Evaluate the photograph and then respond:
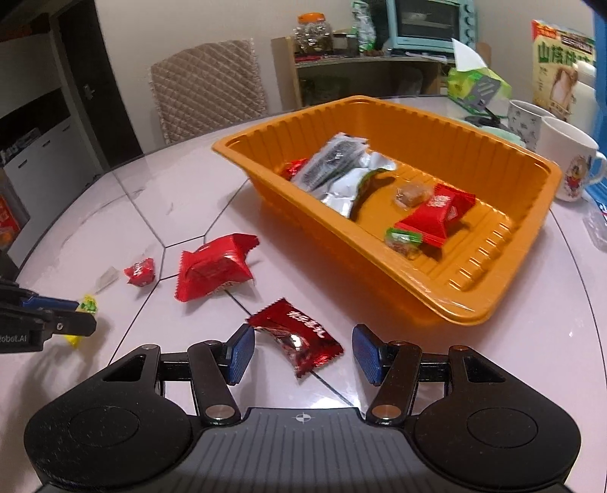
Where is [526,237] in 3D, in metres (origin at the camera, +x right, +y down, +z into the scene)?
(0.121, -0.014, 0.119)

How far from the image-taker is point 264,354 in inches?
6.81

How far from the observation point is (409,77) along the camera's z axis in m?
0.993

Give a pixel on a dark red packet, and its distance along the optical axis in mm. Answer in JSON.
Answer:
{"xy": [300, 337], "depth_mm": 161}

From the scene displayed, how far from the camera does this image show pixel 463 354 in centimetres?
7.9

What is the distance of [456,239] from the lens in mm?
212

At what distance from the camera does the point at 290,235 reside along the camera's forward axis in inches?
9.76

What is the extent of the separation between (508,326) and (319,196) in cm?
19.1

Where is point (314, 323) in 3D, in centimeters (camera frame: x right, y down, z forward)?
(0.6, 3.7, 17.0)

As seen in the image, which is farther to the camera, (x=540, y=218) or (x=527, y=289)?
(x=527, y=289)

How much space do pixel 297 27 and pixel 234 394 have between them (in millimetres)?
1262

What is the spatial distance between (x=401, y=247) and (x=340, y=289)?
0.180 ft

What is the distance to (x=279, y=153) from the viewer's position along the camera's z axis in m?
0.295

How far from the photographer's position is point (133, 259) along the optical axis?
0.260 meters

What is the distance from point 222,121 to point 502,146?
104.6cm

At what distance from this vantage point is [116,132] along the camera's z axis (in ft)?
7.282

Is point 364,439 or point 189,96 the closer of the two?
point 364,439

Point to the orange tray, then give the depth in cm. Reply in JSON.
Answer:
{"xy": [474, 303], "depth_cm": 10.0}

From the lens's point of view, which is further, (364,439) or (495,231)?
(495,231)
